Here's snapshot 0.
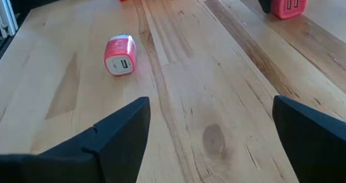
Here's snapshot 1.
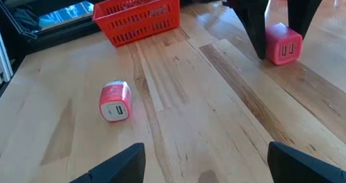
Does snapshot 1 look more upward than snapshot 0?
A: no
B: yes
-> B: yes
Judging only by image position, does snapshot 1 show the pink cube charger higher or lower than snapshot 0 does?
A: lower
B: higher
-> A: lower
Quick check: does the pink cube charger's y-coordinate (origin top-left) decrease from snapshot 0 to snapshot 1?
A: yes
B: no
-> B: no
